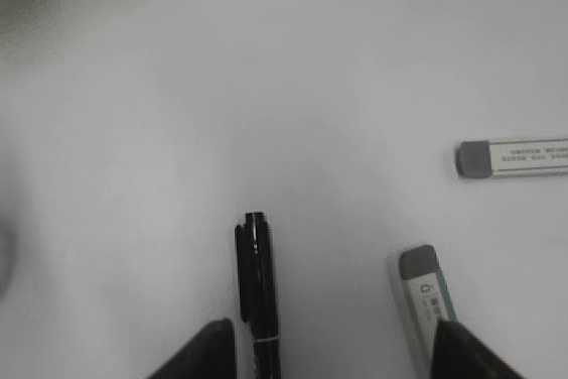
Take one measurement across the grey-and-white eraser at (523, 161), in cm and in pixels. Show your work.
True span ≈ 1.6 cm
Edges: (522, 138), (524, 175)
Span in the image = √((524 − 522)² + (175 − 138)²) = 37 px
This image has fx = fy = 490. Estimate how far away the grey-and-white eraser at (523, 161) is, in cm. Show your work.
Distance = focal length × true span ÷ span in the image = 490 × 1.6 ÷ 37 = 21.2 cm
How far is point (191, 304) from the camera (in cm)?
19.6
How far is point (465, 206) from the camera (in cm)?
21.6
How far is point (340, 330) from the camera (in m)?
0.20
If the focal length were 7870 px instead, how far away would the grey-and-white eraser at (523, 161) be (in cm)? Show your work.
Distance = focal length × true span ÷ span in the image = 7870 × 1.6 ÷ 37 = 340.3 cm
